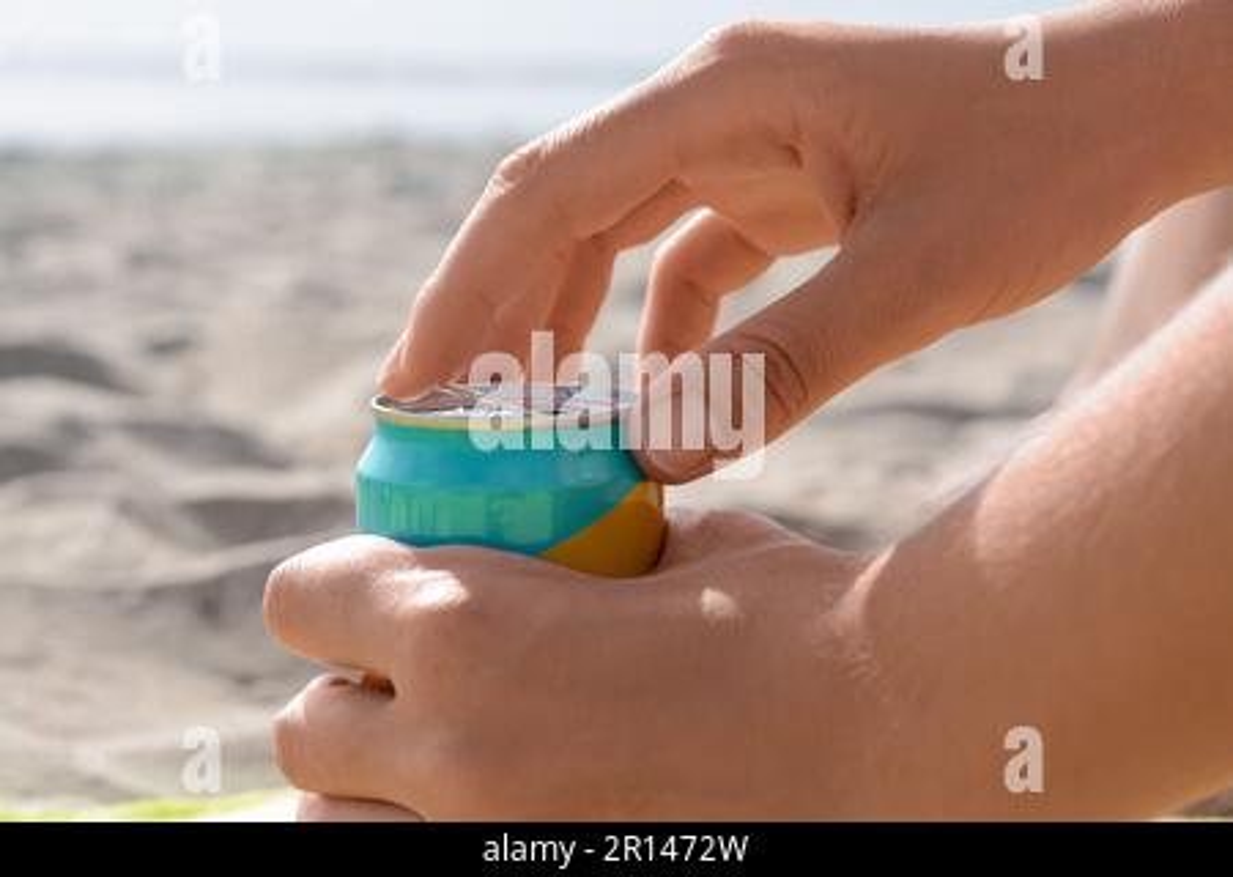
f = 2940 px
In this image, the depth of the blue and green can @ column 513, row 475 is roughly 60.7 cm.
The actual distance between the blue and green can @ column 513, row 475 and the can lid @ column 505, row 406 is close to 2.4 cm.
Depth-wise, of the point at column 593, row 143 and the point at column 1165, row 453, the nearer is the point at column 1165, row 453.
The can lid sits 62.6 cm from the camera.
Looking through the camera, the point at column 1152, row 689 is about 55.6 cm away.
